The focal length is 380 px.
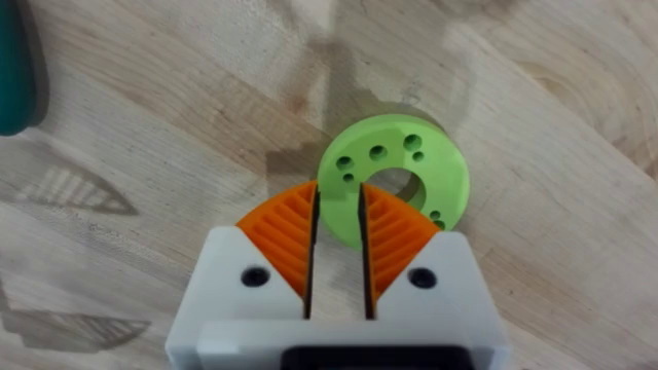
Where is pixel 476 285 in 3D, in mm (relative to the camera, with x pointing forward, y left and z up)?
(128, -49, -36)

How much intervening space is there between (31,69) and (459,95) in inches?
8.92

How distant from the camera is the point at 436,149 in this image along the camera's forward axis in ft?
0.66

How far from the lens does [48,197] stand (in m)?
0.24

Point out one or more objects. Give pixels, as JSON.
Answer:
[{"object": "green ring", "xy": [396, 169]}]

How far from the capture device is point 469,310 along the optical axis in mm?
118

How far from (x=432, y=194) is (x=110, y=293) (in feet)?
0.78

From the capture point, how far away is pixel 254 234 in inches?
6.39

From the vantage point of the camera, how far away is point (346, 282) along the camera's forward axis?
271 mm

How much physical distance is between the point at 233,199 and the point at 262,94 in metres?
0.07

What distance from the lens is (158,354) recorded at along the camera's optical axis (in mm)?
304

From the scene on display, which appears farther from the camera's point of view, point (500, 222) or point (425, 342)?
point (500, 222)

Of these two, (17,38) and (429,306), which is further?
(17,38)

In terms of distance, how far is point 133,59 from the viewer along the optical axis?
7.81 inches

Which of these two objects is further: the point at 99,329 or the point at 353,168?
the point at 99,329

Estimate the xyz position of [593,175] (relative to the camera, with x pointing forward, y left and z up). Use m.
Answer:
(0.232, -0.161, 0.003)

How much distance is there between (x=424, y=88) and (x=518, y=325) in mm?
207

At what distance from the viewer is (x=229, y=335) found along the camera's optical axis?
10.9 centimetres
